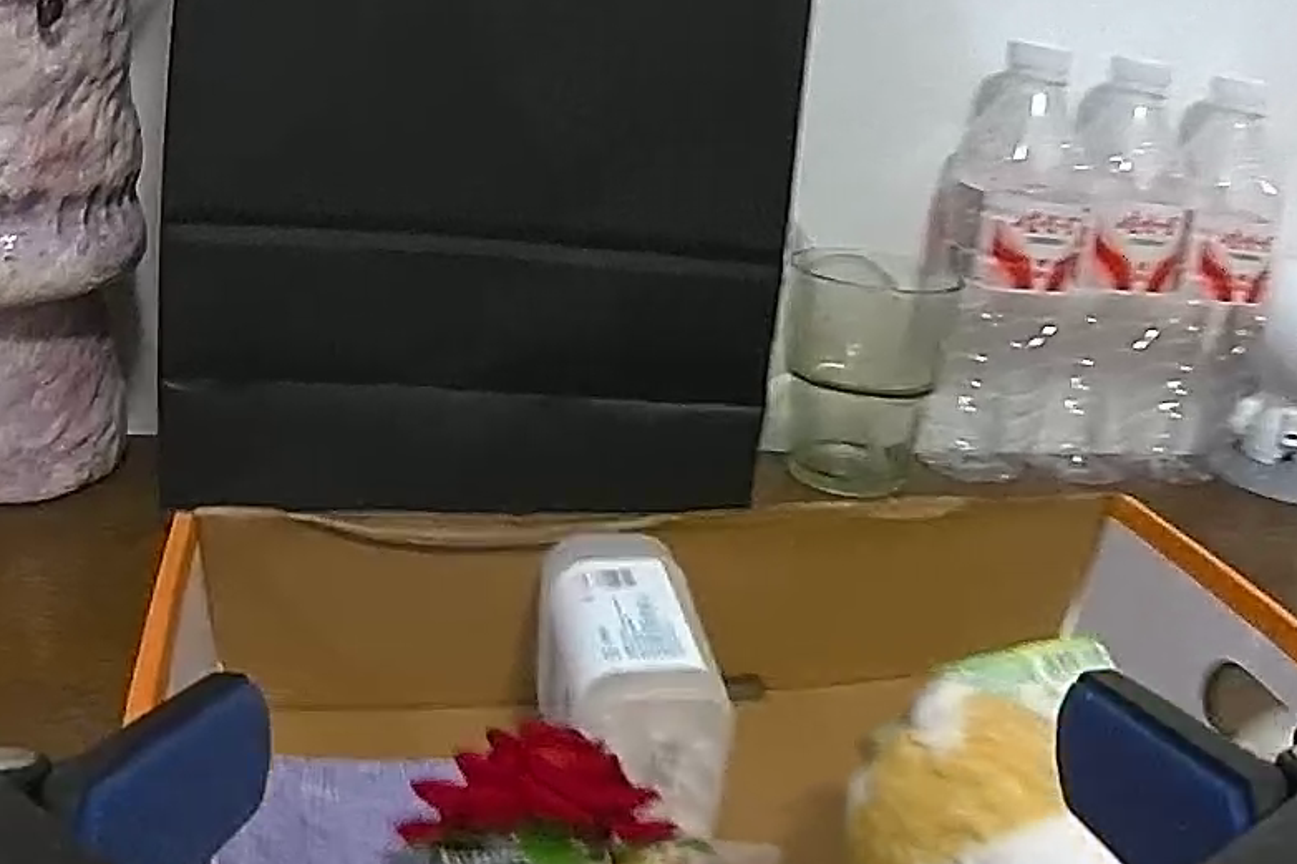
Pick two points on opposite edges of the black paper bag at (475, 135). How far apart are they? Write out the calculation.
Real size ≈ 24.6 cm
Endpoints: (169, 113), (792, 158)
Size in the image = √((792 - 169)² + (158 - 113)²) = 625 px
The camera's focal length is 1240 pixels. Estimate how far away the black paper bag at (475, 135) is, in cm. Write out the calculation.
Distance = focal length × real size / size in the image = 1240 × 24.6 / 625 = 48.8 cm
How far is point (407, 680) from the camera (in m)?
0.38
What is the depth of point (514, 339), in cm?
49.5
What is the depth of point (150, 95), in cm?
51.4
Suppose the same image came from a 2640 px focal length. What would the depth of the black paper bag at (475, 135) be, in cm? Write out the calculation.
Distance = focal length × real size / size in the image = 2640 × 24.6 / 625 = 103.9 cm
